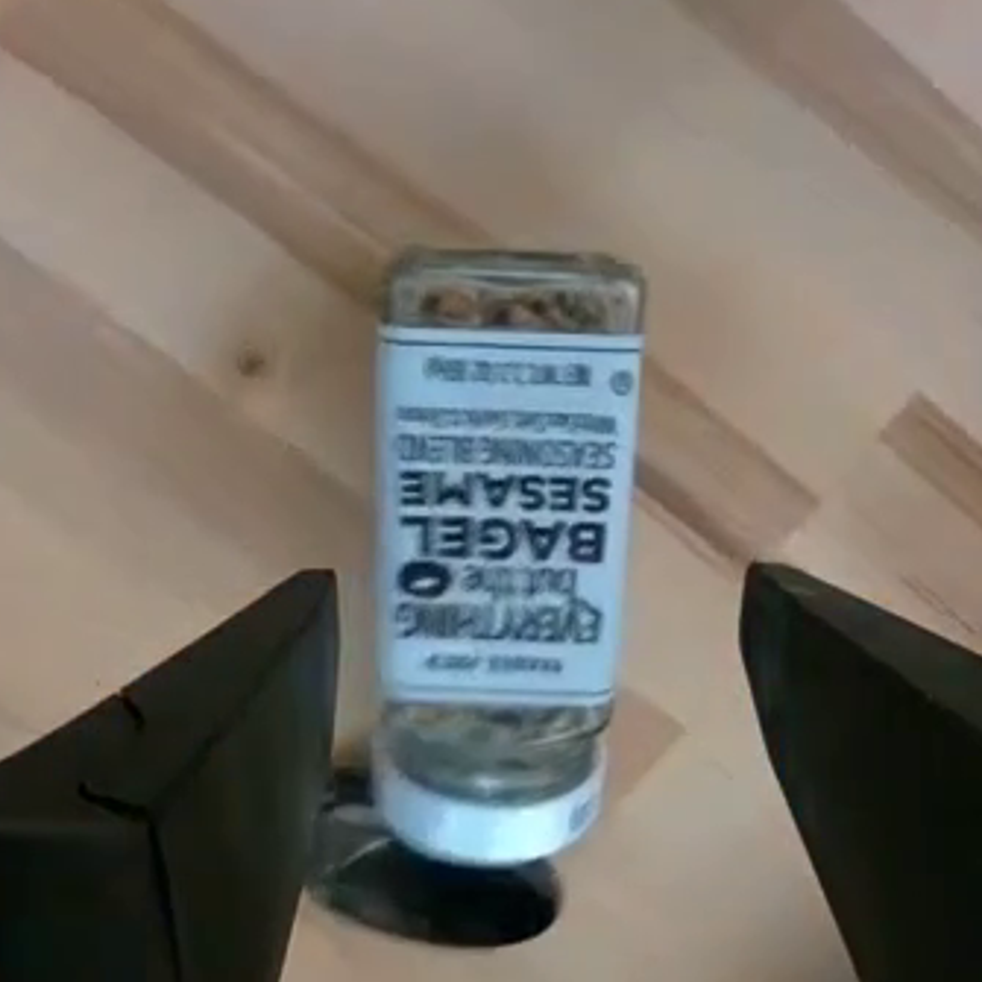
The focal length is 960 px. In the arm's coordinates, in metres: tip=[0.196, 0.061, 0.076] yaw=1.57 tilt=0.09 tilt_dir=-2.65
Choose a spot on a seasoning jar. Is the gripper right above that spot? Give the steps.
Seasoning jar: at (505, 567)
Going straight down, the gripper lands at: (548, 492)
Gap right in the picture ~ -0.007 m
Gap up in the picture ~ -0.013 m
Picture right, in the arm's axes = (cos(yaw), sin(yaw)) = (cos(1.57), sin(1.57)) = (0.001, 1.000)
Picture up, in the arm's axes = (-sin(yaw), cos(yaw)) = (-1.000, 0.001)
Move = gap right * picture right + gap up * picture up = -0.007 * (0.001, 1.000) + (-0.013) * (-1.000, 0.001) = (0.013, -0.007) m
Goal = tip + move = (0.196, 0.061) + (0.013, -0.007) = (0.209, 0.054) m
Distance to move = sqrt(0.013**2 + (-0.007)**2) = 0.015 m
Lined up (within 0.02 m)? 0.015 < 0.02, so yes
